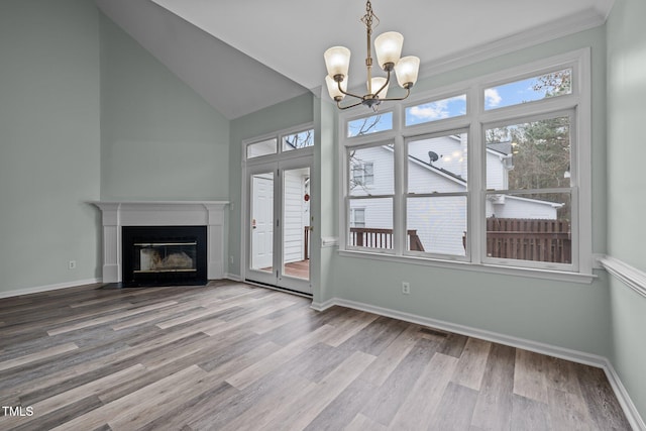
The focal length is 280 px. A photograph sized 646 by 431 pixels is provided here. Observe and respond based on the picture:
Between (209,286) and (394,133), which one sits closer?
(394,133)

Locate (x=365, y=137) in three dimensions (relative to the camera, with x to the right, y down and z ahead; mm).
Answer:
(544, -985, 3564)

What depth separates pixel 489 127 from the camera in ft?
9.16

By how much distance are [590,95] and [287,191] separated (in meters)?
3.56

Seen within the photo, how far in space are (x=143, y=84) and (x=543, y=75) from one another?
5.65m

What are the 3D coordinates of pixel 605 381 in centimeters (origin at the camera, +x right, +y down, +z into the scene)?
(209, 122, 208)

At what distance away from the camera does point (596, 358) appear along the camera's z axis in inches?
89.4

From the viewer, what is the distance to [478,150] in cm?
281

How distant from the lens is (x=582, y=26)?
2.29m

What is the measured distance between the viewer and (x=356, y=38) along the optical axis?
273 centimetres

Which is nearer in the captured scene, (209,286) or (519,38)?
(519,38)

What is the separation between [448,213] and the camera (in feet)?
9.94

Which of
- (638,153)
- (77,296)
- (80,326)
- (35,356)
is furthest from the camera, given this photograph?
(77,296)

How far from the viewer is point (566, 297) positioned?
238cm

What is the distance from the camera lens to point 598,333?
2.27 m

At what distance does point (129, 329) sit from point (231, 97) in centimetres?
376

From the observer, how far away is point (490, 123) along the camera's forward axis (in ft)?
9.10

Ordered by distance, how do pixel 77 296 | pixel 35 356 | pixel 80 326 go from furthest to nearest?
pixel 77 296 → pixel 80 326 → pixel 35 356

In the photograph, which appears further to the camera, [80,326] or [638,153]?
[80,326]

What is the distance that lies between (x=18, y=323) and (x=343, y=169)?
13.3 ft

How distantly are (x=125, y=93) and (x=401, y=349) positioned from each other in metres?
5.65

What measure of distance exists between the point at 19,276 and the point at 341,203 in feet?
15.5

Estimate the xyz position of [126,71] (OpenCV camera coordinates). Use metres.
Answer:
(-3.32, -2.44, 4.75)
